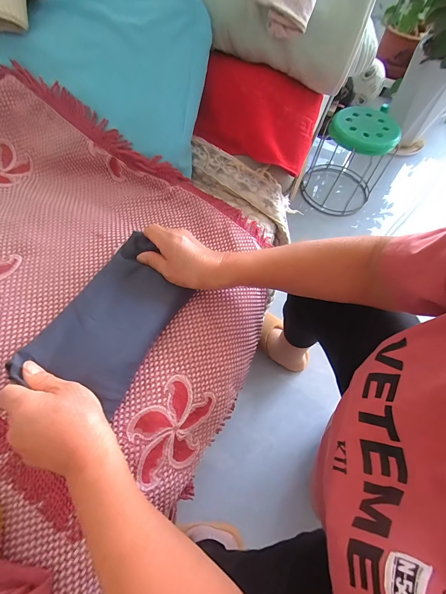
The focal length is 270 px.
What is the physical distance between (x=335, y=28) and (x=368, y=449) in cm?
61.5

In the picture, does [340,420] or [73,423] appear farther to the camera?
[340,420]

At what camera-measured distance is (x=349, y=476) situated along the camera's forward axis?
0.265m

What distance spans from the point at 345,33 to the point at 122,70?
0.374 m

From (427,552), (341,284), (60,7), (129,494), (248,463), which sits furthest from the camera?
(248,463)

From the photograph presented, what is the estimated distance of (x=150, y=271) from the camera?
0.375 meters

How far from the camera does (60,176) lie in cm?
46.0

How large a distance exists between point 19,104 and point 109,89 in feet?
0.543

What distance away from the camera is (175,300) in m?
0.379

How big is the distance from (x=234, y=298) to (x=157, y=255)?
131mm

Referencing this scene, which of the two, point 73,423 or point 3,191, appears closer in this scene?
point 73,423

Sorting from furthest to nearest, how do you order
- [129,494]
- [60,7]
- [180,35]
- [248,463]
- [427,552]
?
[248,463]
[60,7]
[180,35]
[129,494]
[427,552]

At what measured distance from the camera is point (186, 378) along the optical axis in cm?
34.6

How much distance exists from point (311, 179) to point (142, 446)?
131.0 centimetres

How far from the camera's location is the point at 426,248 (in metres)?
0.267

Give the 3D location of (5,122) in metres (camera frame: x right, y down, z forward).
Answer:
(-0.381, -0.306, 0.468)

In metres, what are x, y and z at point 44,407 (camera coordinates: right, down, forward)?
(-0.165, 0.102, 0.250)

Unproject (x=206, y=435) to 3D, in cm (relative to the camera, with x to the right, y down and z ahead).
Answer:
(-2.2, 18.3, 35.8)

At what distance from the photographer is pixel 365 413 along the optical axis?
0.884ft

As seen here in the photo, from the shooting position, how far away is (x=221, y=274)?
35.0 cm

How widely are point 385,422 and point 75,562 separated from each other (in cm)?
32.7

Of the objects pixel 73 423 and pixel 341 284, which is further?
pixel 341 284

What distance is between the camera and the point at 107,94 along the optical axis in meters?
0.433
